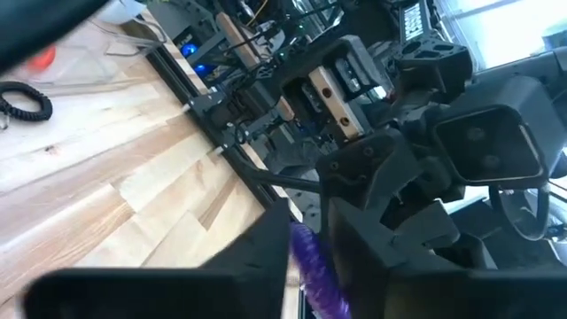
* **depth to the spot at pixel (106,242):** 28.3cm.
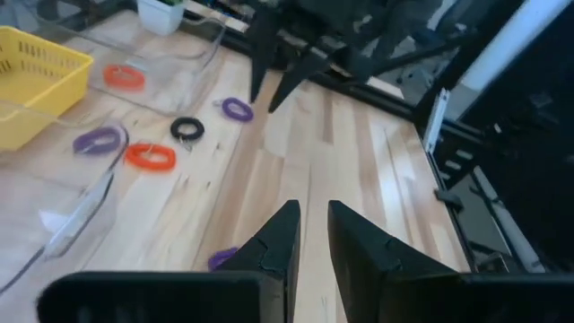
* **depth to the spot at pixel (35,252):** 26.6cm.
